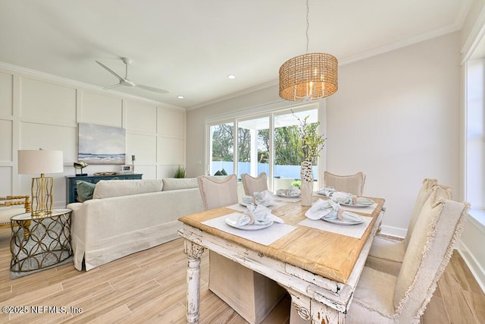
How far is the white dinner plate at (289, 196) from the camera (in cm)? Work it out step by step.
Endpoints: (276, 195), (300, 195)
Physical size ≈ 24.5 cm
Size in the image = 300 − 276 = 24 px
Focal length ≈ 200 px
Distance from the camera = focal length × physical size / size in the image = 200 × 24.5 / 24 = 204.2 cm
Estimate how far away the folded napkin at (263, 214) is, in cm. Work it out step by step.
Endpoints: (245, 223), (284, 221)
Physical size ≈ 22.0 cm
Size in the image = √((284 − 245)² + (223 − 221)²) = 39 px
Distance from the camera = focal length × physical size / size in the image = 200 × 22.0 / 39 = 112.8 cm
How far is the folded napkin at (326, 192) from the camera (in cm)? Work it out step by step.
Endpoints: (317, 193), (337, 191)
Physical size ≈ 21.5 cm
Size in the image = √((337 − 317)² + (193 − 191)²) = 20 px
Distance from the camera = focal length × physical size / size in the image = 200 × 21.5 / 20 = 215.0 cm
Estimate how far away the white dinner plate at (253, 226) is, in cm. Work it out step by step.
Endpoints: (225, 218), (269, 226)
Physical size ≈ 24.3 cm
Size in the image = √((269 − 225)² + (226 − 218)²) = 45 px
Distance from the camera = focal length × physical size / size in the image = 200 × 24.3 / 45 = 108.0 cm
